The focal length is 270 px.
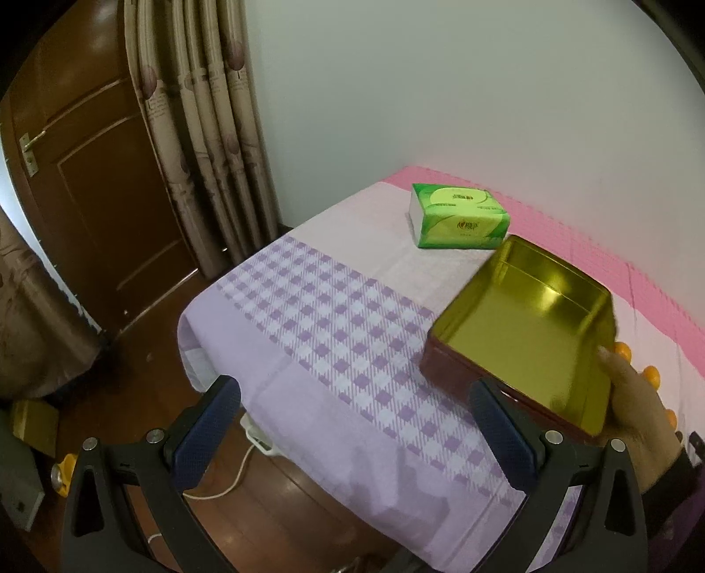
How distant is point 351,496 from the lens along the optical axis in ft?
0.587

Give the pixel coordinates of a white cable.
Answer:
(237, 479)

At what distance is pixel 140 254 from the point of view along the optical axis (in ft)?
2.860

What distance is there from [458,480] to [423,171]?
0.606 metres

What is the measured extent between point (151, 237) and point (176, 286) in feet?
0.948

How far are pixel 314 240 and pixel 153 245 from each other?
945 millimetres

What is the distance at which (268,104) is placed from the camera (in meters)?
0.763

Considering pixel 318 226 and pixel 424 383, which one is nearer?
pixel 424 383

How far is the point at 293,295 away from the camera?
0.322 meters

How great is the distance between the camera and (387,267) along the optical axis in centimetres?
34.9

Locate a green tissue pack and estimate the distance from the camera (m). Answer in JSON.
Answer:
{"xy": [458, 216], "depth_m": 0.333}

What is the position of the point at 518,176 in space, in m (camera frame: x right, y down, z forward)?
(0.343, -0.253, 0.448)

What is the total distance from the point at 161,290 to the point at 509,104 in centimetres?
140.8

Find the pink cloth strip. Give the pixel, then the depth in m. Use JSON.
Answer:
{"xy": [561, 239], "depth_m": 0.391}

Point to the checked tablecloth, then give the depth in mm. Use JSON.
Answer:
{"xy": [335, 335], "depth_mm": 282}

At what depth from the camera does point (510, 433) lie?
0.070m

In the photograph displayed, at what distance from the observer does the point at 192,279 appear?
3.671 feet

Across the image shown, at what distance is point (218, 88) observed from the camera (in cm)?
65.1

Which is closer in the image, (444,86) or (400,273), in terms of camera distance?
(400,273)

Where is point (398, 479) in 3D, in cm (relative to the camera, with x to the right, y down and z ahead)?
(3.7, 14.9, 18.5)

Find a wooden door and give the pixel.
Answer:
(97, 199)

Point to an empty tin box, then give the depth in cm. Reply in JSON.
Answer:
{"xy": [529, 335], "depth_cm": 26.0}
